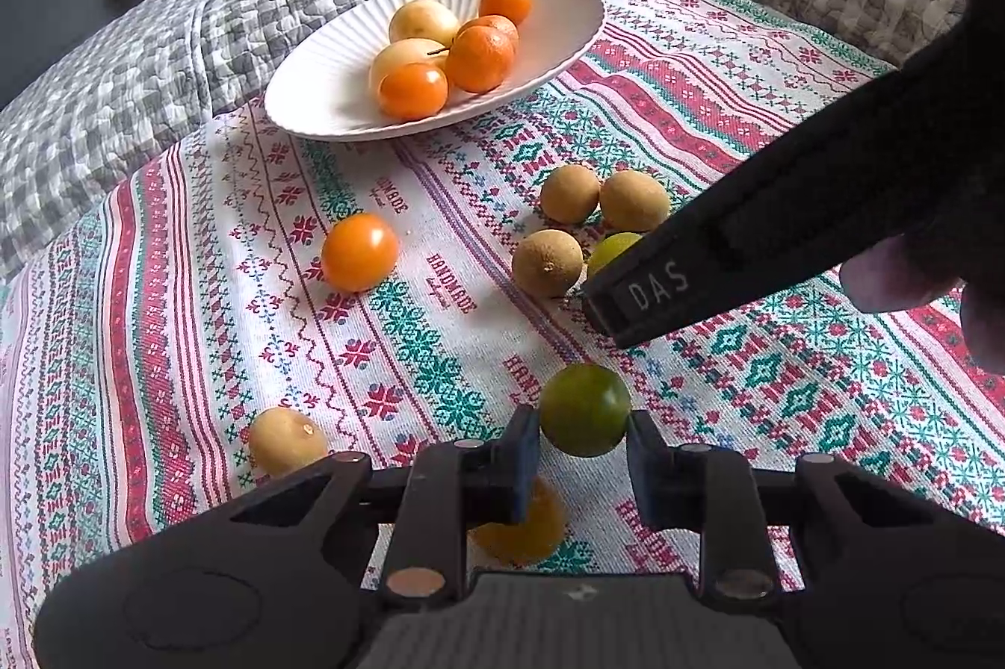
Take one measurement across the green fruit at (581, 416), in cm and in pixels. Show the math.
Actual size: about 2.5 cm
Edge pixels: (572, 456), (594, 363)
Size in pixels = sqrt((594 - 572)^2 + (456 - 363)^2) = 96 px
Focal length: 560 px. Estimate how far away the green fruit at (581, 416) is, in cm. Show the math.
Distance = focal length * actual size / size in pixels = 560 * 2.5 / 96 = 14.6 cm
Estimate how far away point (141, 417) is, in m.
0.19
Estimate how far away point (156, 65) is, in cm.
31.2
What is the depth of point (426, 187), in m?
0.26
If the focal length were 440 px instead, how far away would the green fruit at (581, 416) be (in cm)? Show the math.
Distance = focal length * actual size / size in pixels = 440 * 2.5 / 96 = 11.5 cm
